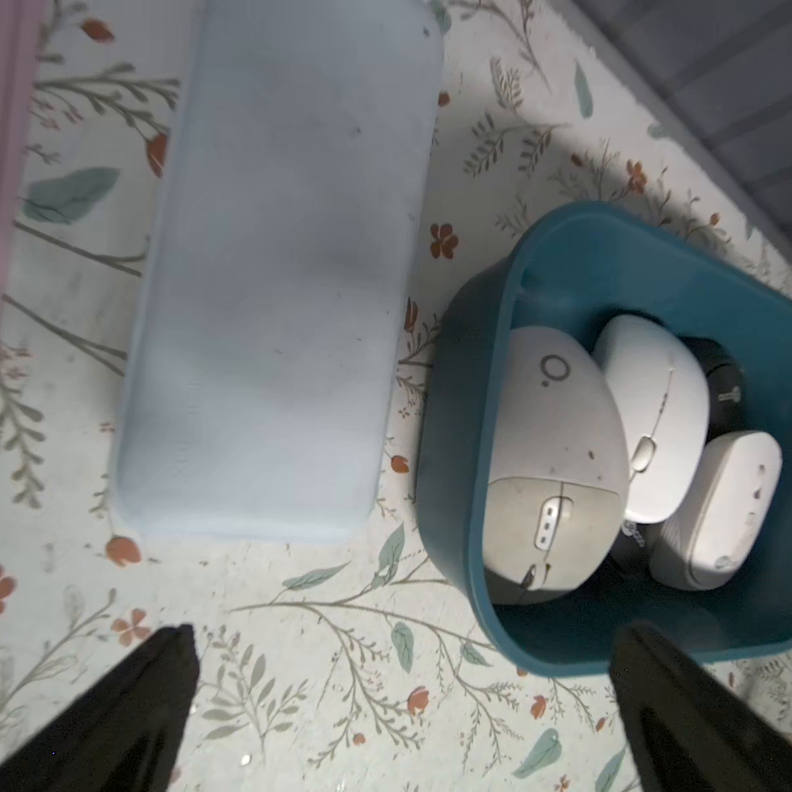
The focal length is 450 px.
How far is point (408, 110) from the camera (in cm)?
17.1
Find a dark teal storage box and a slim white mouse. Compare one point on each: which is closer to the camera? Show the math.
Dark teal storage box: pixel (591, 265), depth ~ 20.2 cm
Slim white mouse: pixel (700, 548), depth ~ 24.4 cm
Compare the depths: 20.2 < 24.4
Closer: dark teal storage box
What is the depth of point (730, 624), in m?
0.23
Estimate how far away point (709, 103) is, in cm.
30.2
